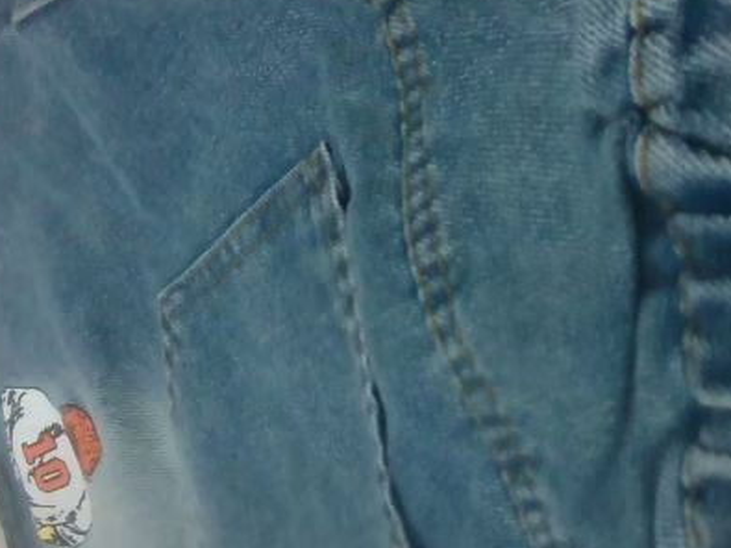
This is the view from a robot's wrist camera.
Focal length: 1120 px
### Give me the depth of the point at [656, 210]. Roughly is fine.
17 centimetres

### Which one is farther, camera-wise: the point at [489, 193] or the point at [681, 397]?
the point at [489, 193]

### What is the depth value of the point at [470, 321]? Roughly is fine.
21 centimetres

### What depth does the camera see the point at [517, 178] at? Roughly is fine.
19 centimetres

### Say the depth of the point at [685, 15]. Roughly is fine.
15 centimetres

